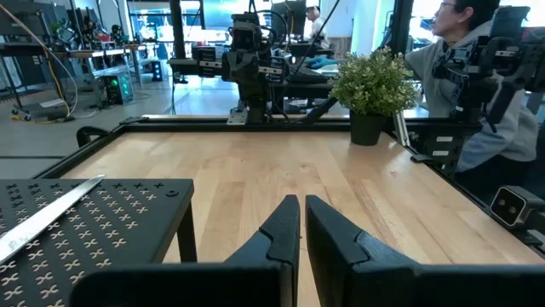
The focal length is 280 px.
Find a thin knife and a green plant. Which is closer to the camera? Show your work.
Thin knife: at (25, 231), depth ≈ 15.6 cm
Green plant: at (373, 92), depth ≈ 57.8 cm
Compare the depths: 15.6 < 57.8
Closer: thin knife
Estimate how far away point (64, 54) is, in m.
3.867
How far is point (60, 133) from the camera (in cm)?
329.7
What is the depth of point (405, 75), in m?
0.576
